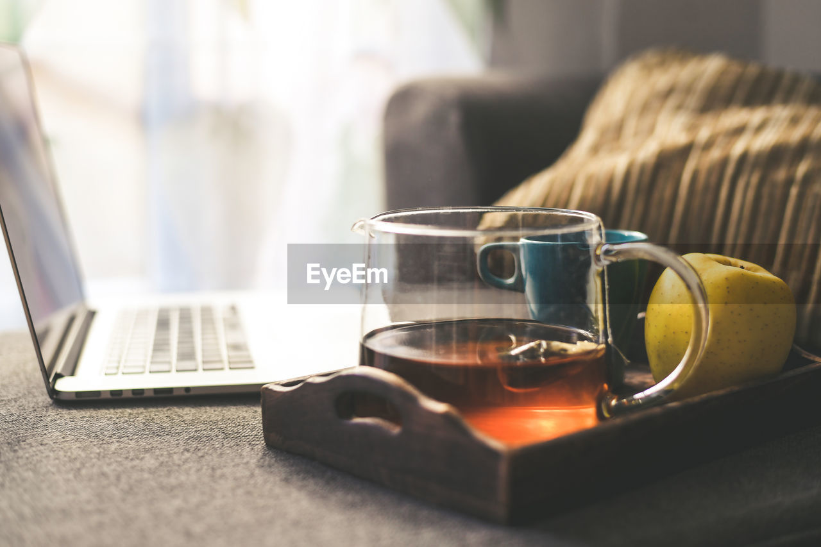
I need to know which is nearer the camera, the gray sofa or the blue ceramic mug.
The blue ceramic mug

The blue ceramic mug, length end to end in cm? Round it.
About 10 cm

gripper aperture needed for the yellow apple in cm? Round it.
About 9 cm

between the yellow apple and the laptop keyboard which is further from camera
The laptop keyboard

